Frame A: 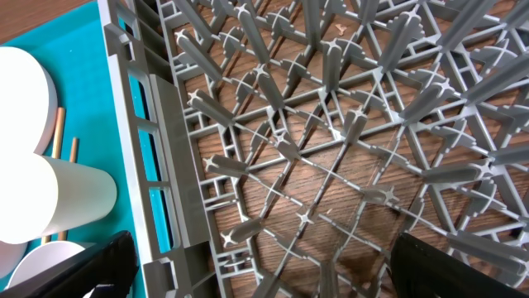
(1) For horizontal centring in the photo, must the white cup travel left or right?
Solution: Right
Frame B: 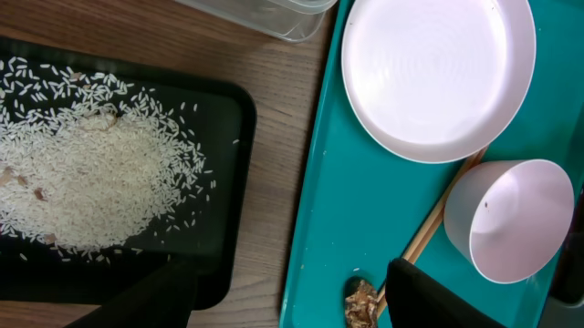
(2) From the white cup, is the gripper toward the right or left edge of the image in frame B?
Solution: Left
